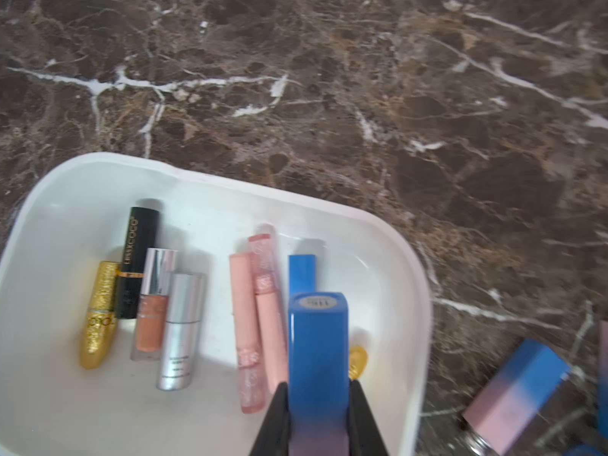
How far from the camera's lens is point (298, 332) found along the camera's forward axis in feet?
0.261

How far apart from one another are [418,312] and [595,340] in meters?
0.156

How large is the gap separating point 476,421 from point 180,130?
1.003 feet

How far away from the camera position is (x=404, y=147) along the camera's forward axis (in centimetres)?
20.6

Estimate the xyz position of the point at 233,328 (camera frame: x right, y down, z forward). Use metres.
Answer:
(-0.054, 0.073, 0.201)

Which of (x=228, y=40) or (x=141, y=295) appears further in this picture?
(x=228, y=40)

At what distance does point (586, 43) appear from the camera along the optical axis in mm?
199

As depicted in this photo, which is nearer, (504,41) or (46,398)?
(46,398)

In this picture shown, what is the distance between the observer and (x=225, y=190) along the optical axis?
15.3cm

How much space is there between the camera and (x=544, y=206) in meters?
0.187

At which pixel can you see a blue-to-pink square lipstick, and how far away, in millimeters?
[318,348], 79 millimeters

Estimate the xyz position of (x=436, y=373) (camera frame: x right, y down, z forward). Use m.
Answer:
(0.096, 0.098, 0.181)

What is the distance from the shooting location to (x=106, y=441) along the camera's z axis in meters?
0.160

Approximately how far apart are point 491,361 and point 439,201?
4.48 inches

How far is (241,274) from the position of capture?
19.2 cm

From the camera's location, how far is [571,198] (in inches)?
7.29

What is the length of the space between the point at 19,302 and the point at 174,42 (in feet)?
0.745

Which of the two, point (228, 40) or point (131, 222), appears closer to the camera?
point (131, 222)
